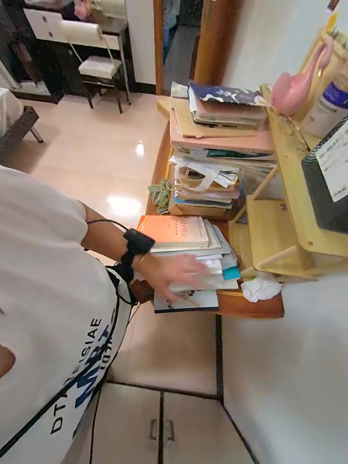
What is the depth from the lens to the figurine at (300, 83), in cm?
39.1
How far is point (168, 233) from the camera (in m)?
0.534
